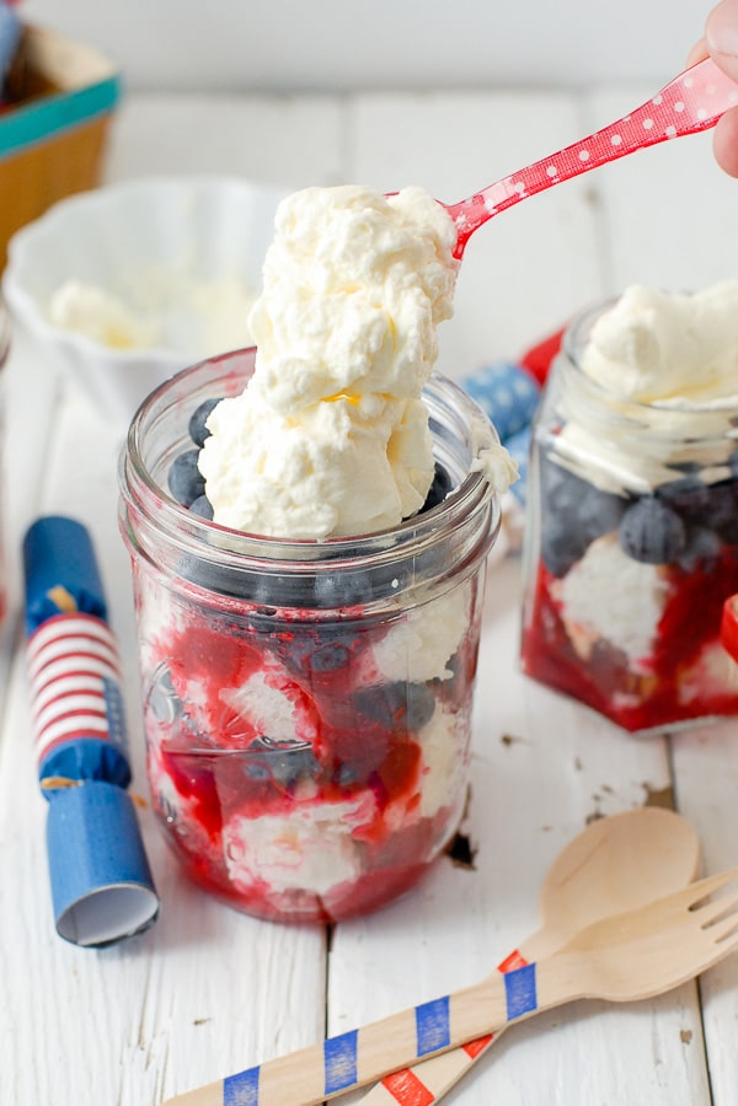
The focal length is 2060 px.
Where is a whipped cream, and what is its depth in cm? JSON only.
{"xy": [337, 368], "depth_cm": 44.3}
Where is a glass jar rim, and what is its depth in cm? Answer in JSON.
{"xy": [304, 551], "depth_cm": 45.2}
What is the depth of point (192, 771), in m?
0.494
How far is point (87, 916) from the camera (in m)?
0.512
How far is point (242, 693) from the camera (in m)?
0.470
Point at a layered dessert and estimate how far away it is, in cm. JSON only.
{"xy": [315, 570], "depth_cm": 45.3}
